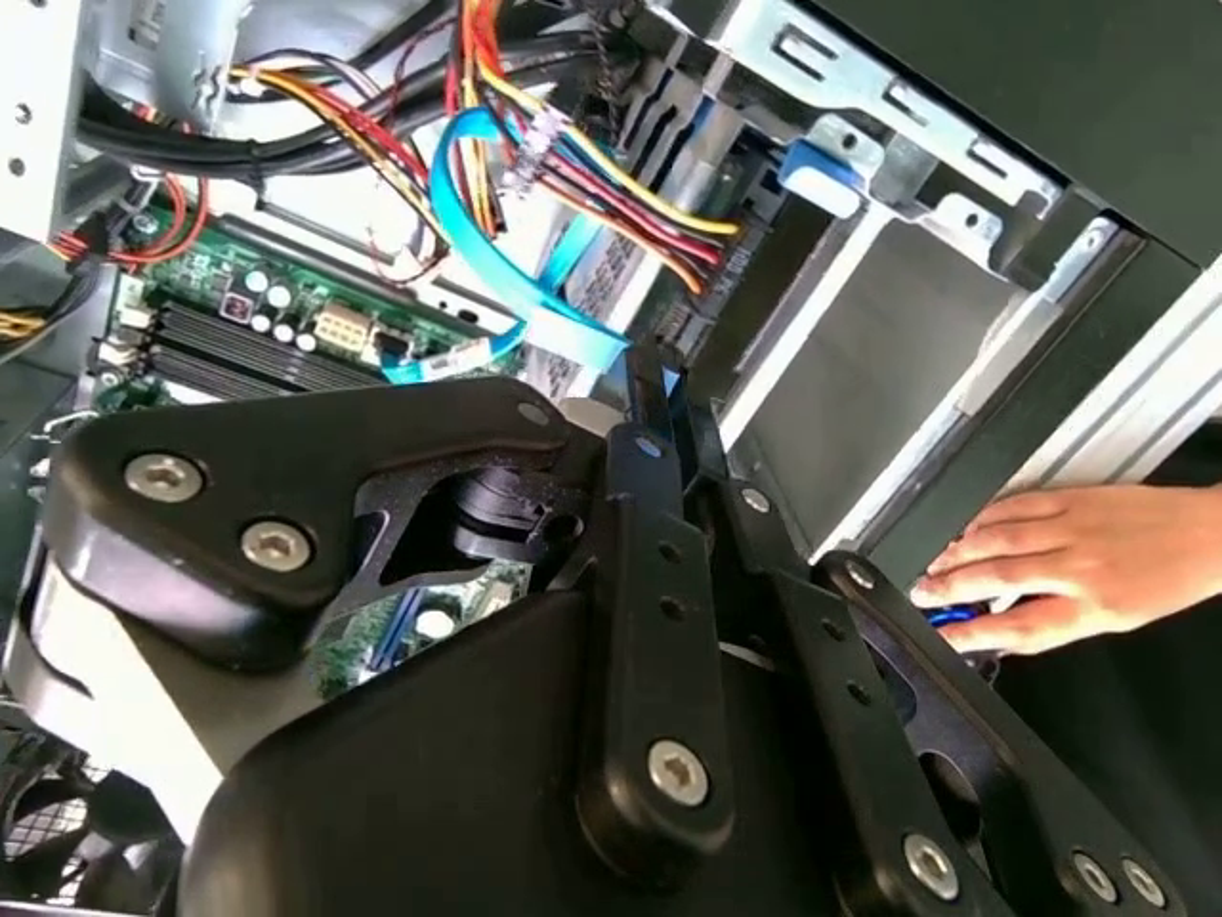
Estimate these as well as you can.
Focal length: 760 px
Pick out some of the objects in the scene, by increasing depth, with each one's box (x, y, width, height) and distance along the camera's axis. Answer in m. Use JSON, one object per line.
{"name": "multicolored wire bundle", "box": [447, 0, 292, 292], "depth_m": 0.152}
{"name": "black cable", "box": [78, 32, 514, 149], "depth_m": 0.195}
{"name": "multicolored wire bundle", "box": [231, 50, 216, 221], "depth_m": 0.221}
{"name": "black cable", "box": [575, 0, 44, 143], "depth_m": 0.264}
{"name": "black cooling fan", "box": [0, 734, 183, 181], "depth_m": 0.311}

